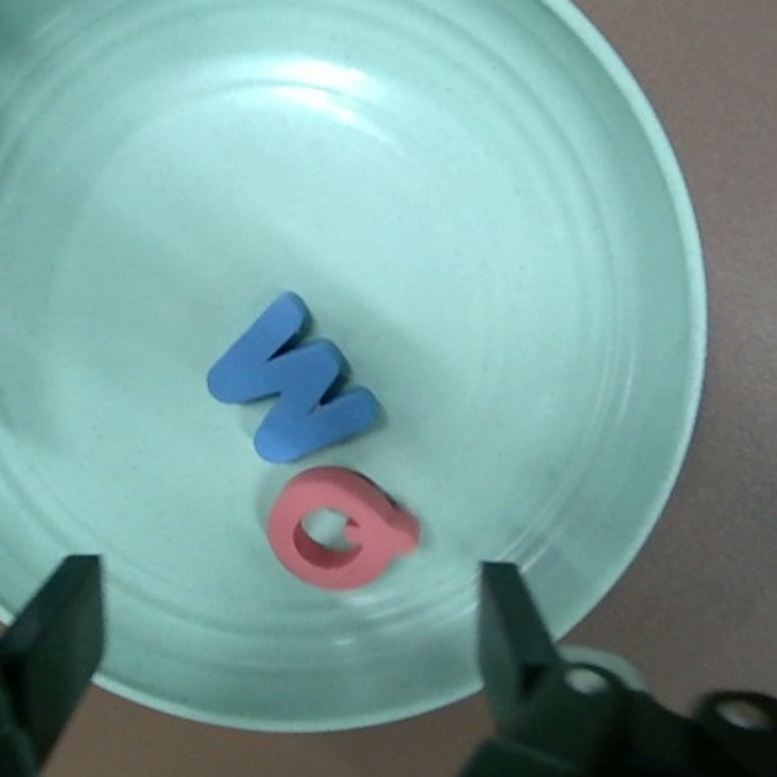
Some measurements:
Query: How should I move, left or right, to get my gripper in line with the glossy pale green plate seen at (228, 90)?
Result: left
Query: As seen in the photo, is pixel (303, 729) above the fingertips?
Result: no
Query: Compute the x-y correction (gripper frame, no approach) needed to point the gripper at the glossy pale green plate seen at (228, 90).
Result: left by 0.6 in and up by 4.5 in
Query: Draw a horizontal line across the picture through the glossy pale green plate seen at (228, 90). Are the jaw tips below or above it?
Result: below
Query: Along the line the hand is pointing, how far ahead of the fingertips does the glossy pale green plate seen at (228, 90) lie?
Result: ~1.3 in
